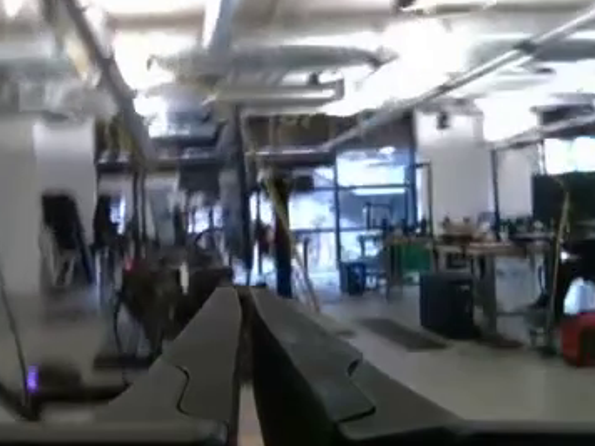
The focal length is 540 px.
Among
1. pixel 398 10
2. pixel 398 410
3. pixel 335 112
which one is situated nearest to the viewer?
pixel 398 410

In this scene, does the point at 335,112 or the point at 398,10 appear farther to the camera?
the point at 335,112

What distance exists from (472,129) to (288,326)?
6320 millimetres

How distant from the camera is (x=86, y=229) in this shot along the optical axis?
200.95 inches

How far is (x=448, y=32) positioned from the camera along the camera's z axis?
5131mm

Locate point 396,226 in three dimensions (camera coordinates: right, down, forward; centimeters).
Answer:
(101.5, 3.4, 604.3)

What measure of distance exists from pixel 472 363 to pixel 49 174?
4.12 meters

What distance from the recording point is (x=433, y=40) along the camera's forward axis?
17.160ft

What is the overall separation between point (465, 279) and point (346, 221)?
50.36 inches

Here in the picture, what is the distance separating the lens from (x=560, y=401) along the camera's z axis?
12.629 ft

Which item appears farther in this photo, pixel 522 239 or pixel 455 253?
pixel 455 253

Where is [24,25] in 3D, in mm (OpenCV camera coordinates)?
(-2189, -1595, 4023)

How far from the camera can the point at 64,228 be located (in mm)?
5061

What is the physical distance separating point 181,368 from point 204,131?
18.267 feet

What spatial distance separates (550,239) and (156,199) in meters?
3.40

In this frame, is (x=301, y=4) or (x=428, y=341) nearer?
(x=301, y=4)

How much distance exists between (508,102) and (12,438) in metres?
6.46

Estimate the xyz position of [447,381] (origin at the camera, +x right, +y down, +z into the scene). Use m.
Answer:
(1.049, 1.146, 4.177)

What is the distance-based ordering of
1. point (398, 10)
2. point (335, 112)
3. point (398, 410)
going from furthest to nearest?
1. point (335, 112)
2. point (398, 10)
3. point (398, 410)

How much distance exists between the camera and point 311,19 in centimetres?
478.0

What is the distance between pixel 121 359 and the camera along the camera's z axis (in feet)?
4.00

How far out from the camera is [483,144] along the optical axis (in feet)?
19.95

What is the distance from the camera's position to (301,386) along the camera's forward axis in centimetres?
7.6
